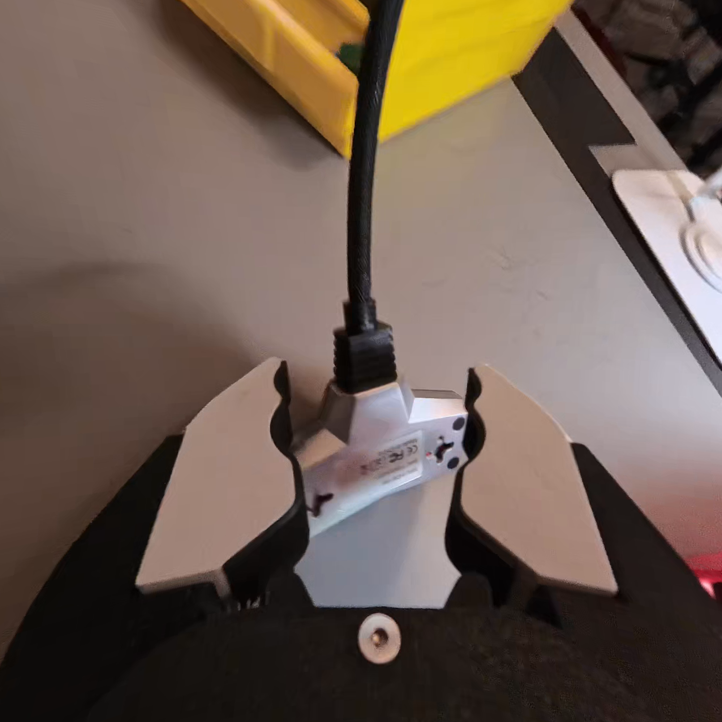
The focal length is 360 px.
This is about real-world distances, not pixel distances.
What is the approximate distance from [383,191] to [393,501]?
20.4 cm

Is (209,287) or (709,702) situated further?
(209,287)

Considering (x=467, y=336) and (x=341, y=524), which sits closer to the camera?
(x=341, y=524)

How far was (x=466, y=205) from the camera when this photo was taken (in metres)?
0.274

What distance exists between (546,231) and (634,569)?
28.9cm

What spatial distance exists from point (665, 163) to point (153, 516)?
55.6cm

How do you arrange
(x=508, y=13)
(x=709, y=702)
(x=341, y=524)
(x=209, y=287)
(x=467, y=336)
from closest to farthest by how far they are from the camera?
(x=709, y=702) → (x=341, y=524) → (x=209, y=287) → (x=467, y=336) → (x=508, y=13)

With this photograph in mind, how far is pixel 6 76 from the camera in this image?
0.695 ft

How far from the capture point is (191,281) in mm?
191

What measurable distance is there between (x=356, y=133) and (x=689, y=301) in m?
0.349

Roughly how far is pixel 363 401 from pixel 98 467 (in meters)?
0.111

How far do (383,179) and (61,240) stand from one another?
0.188m

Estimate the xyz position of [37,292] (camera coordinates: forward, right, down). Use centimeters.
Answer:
(17.0, -14.1, -2.9)

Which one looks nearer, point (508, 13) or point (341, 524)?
point (341, 524)

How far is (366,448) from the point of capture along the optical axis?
134 millimetres

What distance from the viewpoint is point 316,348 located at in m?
0.194

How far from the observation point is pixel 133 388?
6.40 inches

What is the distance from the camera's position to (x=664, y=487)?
8.58 inches

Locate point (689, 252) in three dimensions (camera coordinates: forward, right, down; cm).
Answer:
(32.4, 30.5, -9.9)

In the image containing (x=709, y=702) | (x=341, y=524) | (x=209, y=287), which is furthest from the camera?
(x=209, y=287)

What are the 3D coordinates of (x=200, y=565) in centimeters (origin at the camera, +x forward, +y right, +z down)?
(6.1, -2.7, 3.5)

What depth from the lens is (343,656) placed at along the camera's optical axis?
0.045 meters

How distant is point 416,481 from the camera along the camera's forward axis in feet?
0.509
